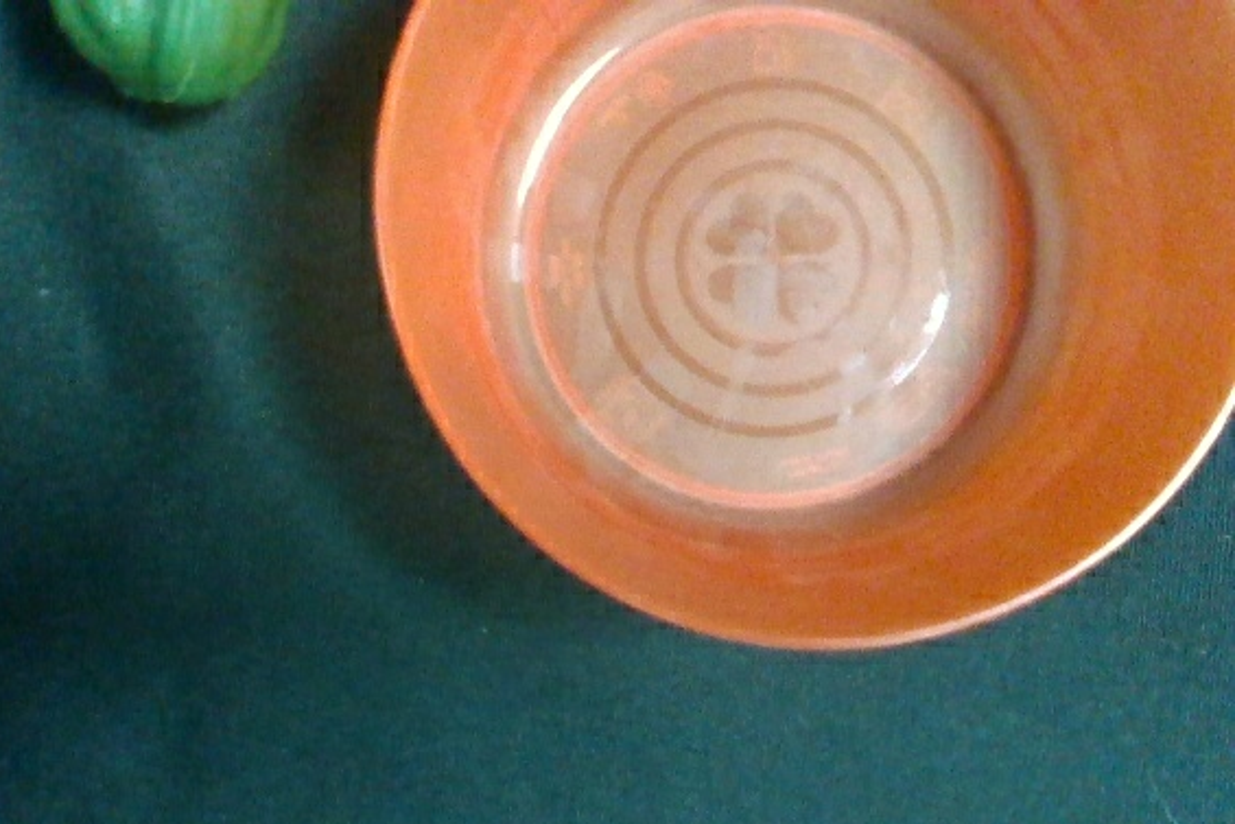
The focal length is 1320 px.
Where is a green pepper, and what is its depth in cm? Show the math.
Location: (189, 53)
Edges: (81, 52), (274, 52)
Span in the image = 274 - 81 = 193 px
Real span ≈ 2.8 cm
Distance from the camera = focal length * real span / span in the image = 1320 * 2.8 / 193 = 19.2 cm
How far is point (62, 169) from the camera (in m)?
0.223
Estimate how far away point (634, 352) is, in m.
0.222
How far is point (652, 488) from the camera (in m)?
0.222
